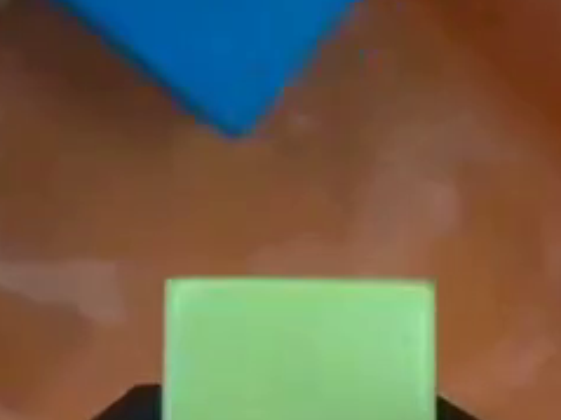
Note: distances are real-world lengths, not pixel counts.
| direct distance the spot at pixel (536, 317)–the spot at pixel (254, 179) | 0.073 meters. |
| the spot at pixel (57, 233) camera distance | 0.144 meters. |
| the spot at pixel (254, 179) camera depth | 0.150 meters. |
